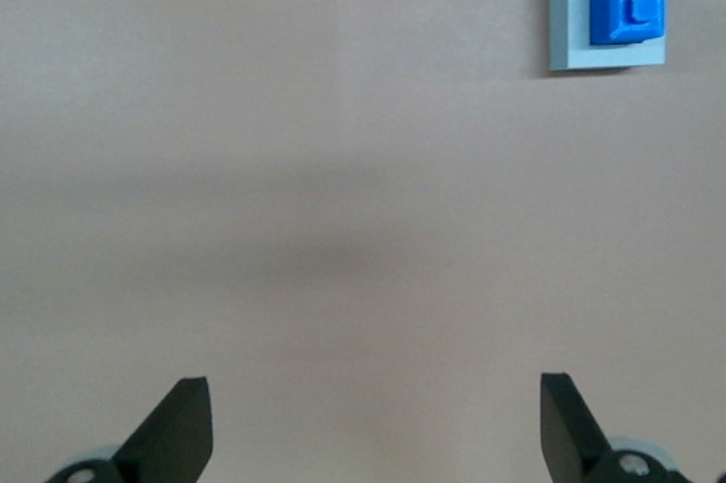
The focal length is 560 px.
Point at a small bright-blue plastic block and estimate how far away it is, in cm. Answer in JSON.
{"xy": [626, 9], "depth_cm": 47.6}
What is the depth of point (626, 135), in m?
0.61
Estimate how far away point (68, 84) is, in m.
0.61
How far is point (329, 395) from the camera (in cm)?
64.8
